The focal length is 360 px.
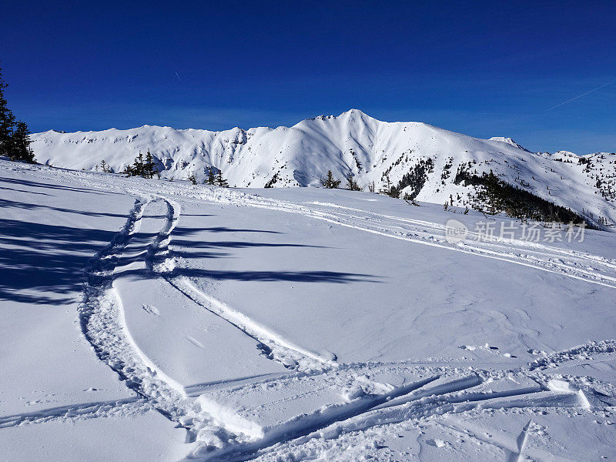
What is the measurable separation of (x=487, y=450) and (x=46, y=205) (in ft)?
45.7

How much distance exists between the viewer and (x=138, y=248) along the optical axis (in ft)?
29.1

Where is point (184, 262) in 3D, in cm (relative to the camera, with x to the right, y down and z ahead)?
(-275, 69, 802)

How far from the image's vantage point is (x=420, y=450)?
2996 millimetres

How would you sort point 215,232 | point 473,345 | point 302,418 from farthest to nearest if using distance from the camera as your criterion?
point 215,232
point 473,345
point 302,418

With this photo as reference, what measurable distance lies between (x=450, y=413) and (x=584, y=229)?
681 inches

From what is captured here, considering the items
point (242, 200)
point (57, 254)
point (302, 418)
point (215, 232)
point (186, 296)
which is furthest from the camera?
point (242, 200)

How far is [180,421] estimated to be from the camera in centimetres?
320

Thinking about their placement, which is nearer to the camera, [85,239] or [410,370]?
[410,370]

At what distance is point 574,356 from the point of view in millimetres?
4957

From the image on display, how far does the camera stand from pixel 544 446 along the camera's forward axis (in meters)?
3.12

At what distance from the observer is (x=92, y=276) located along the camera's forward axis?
22.2 feet

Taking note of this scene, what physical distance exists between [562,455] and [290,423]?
230cm

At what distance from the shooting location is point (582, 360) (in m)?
4.86

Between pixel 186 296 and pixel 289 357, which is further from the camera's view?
pixel 186 296

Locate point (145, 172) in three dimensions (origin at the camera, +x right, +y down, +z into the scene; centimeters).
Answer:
(-2165, -787, 4812)

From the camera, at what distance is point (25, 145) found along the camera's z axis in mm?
44906

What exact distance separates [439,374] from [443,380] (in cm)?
12

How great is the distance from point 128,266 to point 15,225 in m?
3.99

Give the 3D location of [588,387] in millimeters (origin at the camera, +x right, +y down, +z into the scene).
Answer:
(3243, 1811, 4164)

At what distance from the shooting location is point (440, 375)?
13.8ft

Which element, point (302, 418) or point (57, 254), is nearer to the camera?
point (302, 418)

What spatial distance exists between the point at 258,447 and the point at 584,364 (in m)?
4.42
